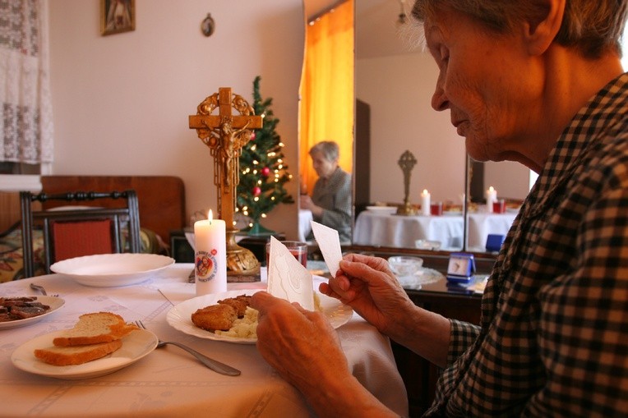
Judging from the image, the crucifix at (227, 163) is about 37.4 centimetres long.
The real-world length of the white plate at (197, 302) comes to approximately 27.6 centimetres.
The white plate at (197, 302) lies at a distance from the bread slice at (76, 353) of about 25.5 centimetres.
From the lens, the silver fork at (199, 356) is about 89.4 centimetres away.
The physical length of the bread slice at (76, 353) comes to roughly 10.5 centimetres.
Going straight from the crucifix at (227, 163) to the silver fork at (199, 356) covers 58.6 centimetres.
